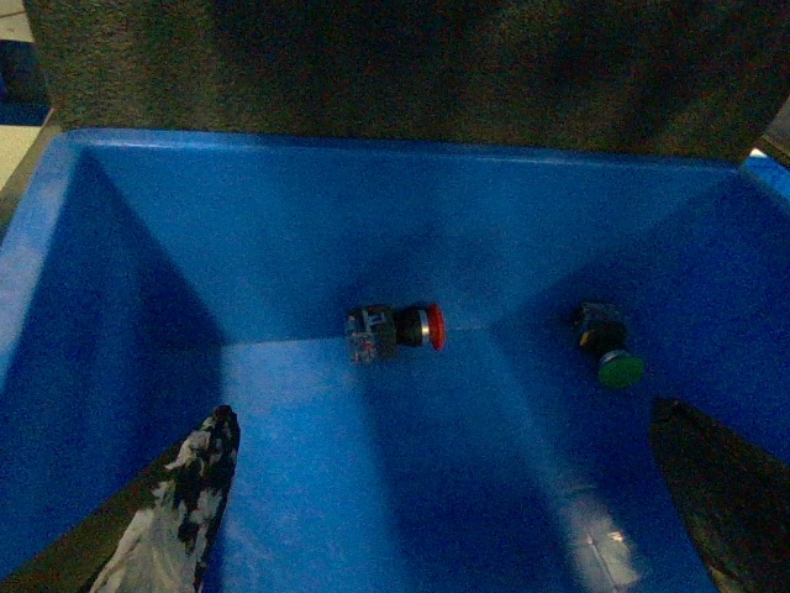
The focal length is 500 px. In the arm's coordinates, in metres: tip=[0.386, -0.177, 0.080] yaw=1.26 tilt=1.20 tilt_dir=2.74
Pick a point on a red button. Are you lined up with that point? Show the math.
Red button: pixel (398, 331)
Spot straight below the gripper: below the picture
Error right in the picture ~ 0.035 m
Error up in the picture ~ 0.178 m
Picture right, in the arm's axes = (cos(yaw), sin(yaw)) = (cos(1.26), sin(1.26)) = (0.306, 0.952)
Picture up, in the arm's axes = (-sin(yaw), cos(yaw)) = (-0.952, 0.306)
Move = error right * picture right + error up * picture up = 0.035 * (0.306, 0.952) + 0.178 * (-0.952, 0.306) = (-0.159, 0.088) m
New position = tip + move = (0.386, -0.177) + (-0.159, 0.088) = (0.227, -0.089) m
Length of the move = sqrt((-0.159)**2 + 0.088**2) = 0.182 m
Lined up (within 0.02 m)? 0.182 >= 0.02, so no
